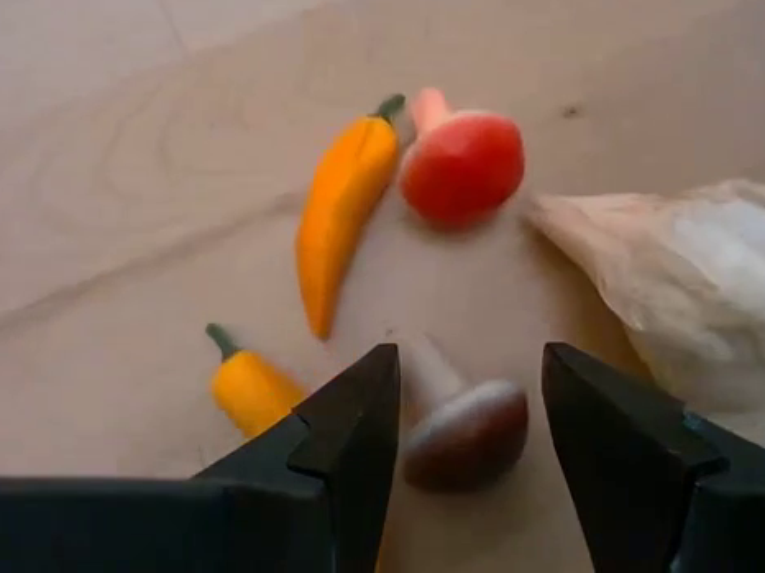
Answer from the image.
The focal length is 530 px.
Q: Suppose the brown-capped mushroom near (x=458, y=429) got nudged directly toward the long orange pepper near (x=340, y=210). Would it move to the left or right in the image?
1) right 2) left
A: 2
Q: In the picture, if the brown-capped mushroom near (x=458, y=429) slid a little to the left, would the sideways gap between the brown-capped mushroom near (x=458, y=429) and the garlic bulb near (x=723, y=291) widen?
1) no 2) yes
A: 2
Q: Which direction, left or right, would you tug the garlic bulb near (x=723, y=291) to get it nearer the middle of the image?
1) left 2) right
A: 1
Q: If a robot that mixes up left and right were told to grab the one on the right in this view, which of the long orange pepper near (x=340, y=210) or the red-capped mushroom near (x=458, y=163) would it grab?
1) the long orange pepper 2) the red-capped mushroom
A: 1
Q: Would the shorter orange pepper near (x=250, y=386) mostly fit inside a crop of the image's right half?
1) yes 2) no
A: 2
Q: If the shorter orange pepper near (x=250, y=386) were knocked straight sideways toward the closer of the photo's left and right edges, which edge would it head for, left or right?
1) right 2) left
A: 2
